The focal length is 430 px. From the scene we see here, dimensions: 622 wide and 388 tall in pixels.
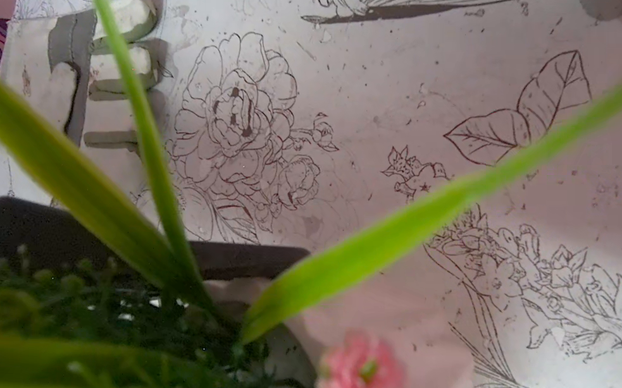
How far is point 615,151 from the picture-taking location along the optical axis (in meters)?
0.165

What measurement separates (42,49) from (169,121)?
0.196m

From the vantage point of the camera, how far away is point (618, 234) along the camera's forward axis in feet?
0.532

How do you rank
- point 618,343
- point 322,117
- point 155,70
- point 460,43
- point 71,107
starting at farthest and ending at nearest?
point 71,107 → point 155,70 → point 322,117 → point 460,43 → point 618,343

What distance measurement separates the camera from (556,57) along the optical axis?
18.0 centimetres

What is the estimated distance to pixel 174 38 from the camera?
0.337 metres

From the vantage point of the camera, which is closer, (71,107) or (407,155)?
(407,155)

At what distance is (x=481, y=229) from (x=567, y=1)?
0.102 m

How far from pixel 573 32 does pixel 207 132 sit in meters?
0.229

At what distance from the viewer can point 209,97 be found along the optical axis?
1.016 feet

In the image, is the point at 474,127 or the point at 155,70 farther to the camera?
the point at 155,70

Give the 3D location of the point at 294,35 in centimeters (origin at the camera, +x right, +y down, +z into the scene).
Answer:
(-0.9, -9.3, 26.9)

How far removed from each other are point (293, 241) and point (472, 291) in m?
0.108

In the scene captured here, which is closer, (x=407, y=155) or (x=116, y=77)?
(x=407, y=155)

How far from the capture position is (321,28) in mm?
257

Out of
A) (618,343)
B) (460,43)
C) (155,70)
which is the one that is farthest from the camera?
(155,70)

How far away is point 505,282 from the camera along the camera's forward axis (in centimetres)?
18.6

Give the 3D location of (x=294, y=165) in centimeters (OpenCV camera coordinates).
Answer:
(-0.9, -1.6, 26.2)

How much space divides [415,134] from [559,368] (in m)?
0.120

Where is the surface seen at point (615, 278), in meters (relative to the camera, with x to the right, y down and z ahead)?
(0.124, 0.032, 0.162)

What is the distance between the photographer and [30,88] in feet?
1.480

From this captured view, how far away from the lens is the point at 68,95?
1.321 feet

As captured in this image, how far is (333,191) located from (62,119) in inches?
11.43
